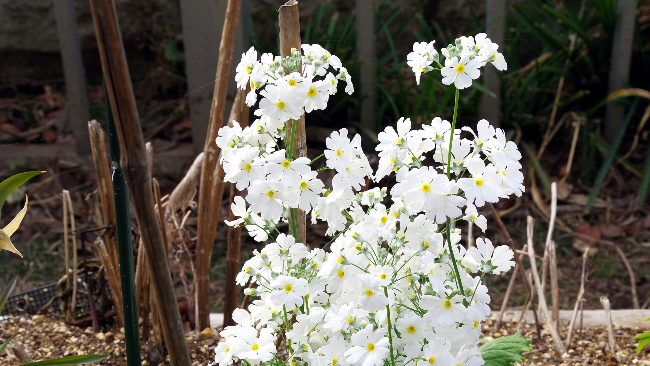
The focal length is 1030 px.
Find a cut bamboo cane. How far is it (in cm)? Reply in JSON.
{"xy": [299, 128], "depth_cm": 90.1}
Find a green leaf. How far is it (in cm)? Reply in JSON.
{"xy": [40, 365], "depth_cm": 99.6}
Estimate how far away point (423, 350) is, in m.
0.773
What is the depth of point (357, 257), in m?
0.784
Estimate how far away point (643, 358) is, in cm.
121.8
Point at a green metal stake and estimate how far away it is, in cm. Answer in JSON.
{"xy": [127, 288], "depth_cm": 84.5}
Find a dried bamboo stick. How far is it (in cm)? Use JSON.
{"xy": [542, 289], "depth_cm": 121.2}
